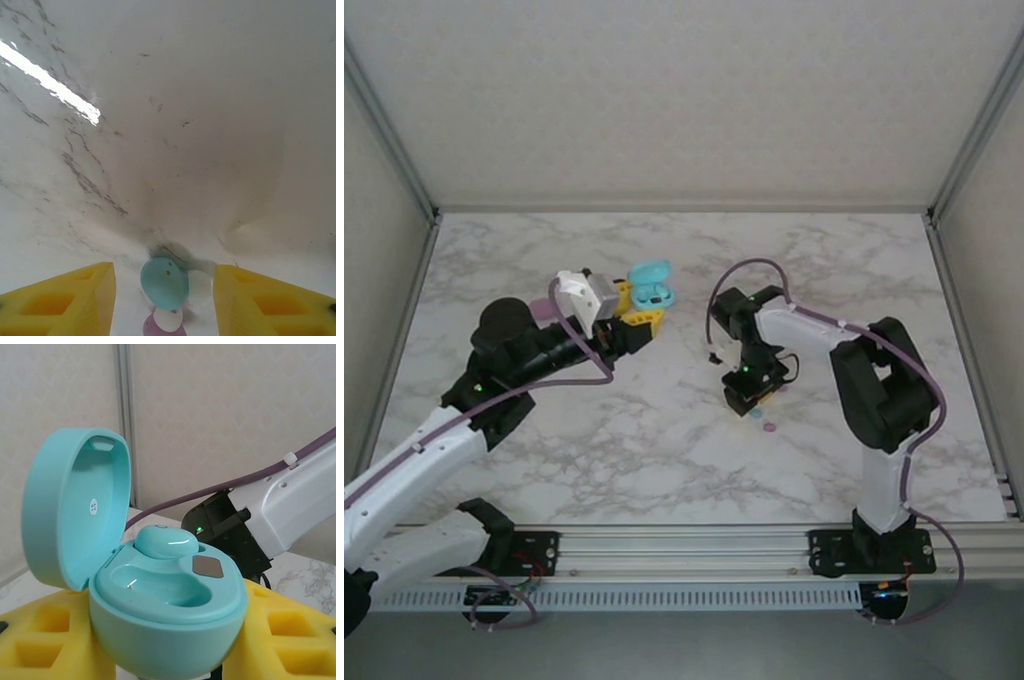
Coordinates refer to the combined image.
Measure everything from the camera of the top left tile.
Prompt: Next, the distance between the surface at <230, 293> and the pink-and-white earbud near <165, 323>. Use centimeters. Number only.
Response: 5.9

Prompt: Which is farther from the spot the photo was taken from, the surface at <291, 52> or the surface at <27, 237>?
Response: surface at <27, 237>

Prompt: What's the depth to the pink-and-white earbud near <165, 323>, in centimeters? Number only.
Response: 11.7

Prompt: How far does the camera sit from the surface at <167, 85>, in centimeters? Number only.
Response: 7.1

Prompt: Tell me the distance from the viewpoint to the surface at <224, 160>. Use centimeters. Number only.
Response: 8.1

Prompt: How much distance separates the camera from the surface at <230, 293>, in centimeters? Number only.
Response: 7.2

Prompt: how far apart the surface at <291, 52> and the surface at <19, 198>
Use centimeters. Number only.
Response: 9.6

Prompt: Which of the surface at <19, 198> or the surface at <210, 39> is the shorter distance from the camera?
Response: surface at <210, 39>

